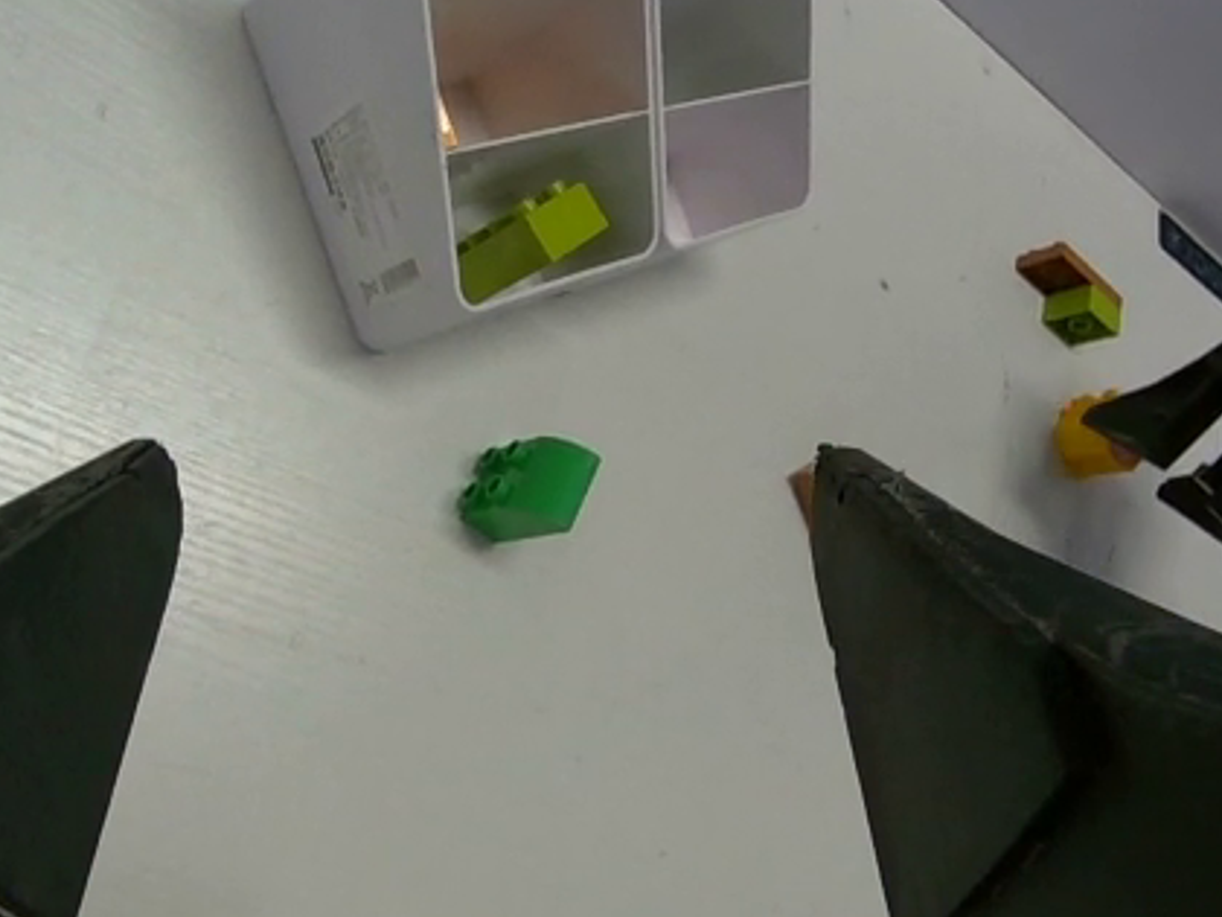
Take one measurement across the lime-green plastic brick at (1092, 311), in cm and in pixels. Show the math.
Physical span ≈ 4.5 cm
Edge pixels: (1044, 324), (1120, 305)
Span in the image = √((1120 - 1044)² + (324 - 305)²) = 78 px
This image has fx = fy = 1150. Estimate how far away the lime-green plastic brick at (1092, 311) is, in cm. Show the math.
Distance from the camera = focal length × physical span / span in the image = 1150 × 4.5 / 78 = 66.3 cm
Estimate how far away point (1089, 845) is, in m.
0.074
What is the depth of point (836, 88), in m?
0.627
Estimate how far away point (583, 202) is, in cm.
40.8
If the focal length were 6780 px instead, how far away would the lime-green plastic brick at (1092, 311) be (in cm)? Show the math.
Distance from the camera = focal length × physical span / span in the image = 6780 × 4.5 / 78 = 391.2 cm
